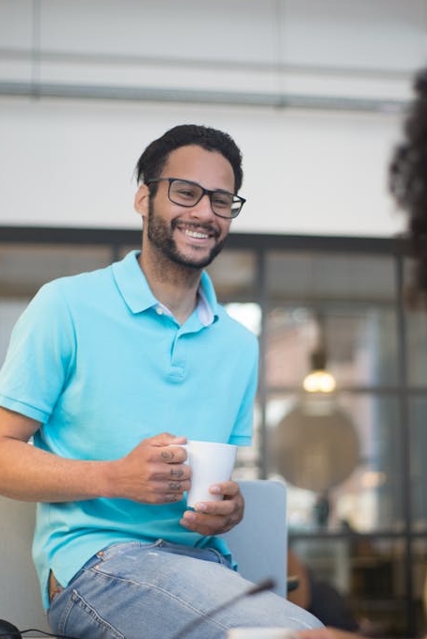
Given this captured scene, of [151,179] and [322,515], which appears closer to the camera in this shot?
[151,179]

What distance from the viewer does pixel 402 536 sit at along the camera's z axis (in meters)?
5.36

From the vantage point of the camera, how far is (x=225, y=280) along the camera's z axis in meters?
5.42

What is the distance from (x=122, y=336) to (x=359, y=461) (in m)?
4.49

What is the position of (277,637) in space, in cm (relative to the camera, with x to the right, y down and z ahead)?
(7, 32, 102)

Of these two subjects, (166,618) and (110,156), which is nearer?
(166,618)

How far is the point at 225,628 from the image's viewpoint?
4.93ft

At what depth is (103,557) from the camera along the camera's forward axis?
5.45 feet

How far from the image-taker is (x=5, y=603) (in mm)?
1920

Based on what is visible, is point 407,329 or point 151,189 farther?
point 407,329

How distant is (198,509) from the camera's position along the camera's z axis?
1585 mm

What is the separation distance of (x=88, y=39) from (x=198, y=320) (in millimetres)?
3385

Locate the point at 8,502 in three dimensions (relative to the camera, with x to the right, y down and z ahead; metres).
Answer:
(-0.40, 0.35, 1.96)

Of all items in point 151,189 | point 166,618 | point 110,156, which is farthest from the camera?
point 110,156

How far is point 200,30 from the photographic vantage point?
16.8 ft

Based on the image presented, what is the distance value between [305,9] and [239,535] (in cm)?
371

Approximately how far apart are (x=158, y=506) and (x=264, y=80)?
3.81 metres

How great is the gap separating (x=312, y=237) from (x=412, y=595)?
6.51ft

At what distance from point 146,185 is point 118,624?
96cm

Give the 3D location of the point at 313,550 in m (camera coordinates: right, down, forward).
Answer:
(0.56, 1.28, 5.58)

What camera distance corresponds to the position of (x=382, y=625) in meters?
5.44

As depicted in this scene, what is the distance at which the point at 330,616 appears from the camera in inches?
154

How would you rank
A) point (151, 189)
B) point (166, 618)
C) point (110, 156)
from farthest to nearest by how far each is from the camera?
point (110, 156) → point (151, 189) → point (166, 618)
